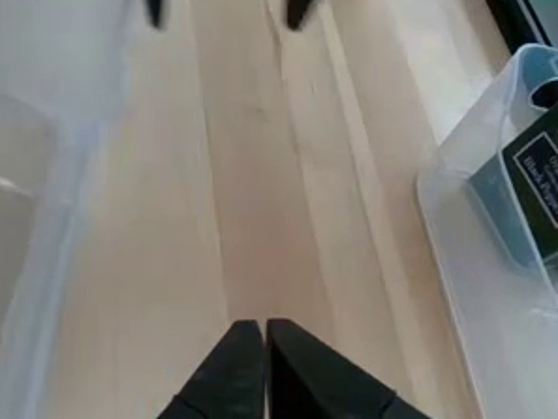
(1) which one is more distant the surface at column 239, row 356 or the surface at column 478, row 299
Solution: The surface at column 478, row 299
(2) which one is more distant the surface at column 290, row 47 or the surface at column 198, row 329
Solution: The surface at column 290, row 47
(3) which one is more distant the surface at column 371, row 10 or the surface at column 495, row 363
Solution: The surface at column 371, row 10
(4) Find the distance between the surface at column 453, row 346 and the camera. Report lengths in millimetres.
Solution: 286 mm
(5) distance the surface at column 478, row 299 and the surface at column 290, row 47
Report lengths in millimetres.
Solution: 169 mm
